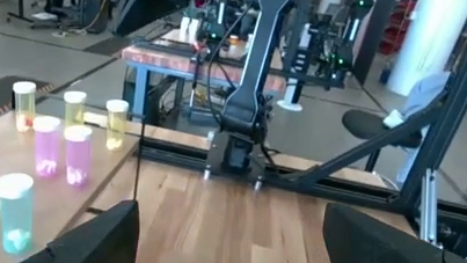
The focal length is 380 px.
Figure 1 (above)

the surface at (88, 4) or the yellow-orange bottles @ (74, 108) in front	The yellow-orange bottles @ (74, 108).
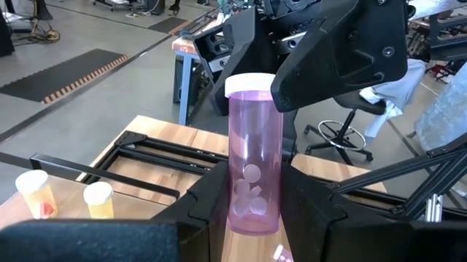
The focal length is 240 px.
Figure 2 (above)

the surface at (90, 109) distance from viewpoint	207.0 cm.
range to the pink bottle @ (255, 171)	9.6 cm.
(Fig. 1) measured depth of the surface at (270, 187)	77.8 cm.
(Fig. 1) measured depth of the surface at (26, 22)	528.0 cm.
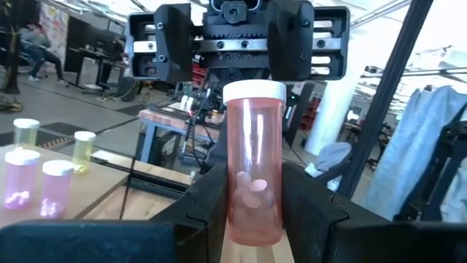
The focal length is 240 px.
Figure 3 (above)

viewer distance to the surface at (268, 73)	20.6 cm.
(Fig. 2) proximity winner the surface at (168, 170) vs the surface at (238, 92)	The surface at (238, 92).
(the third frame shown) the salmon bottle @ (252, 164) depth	9.1 cm.
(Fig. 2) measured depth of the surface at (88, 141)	175.0 cm.
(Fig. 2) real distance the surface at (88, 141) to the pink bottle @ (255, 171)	198.7 cm.
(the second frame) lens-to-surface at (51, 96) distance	212.8 cm.
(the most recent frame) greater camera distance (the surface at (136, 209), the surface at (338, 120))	The surface at (338, 120).
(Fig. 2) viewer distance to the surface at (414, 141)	263.9 cm.
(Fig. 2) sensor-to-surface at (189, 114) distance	205.0 cm.
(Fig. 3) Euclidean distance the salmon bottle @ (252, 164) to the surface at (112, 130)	377.1 cm.
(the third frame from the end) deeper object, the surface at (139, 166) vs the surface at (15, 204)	The surface at (139, 166).
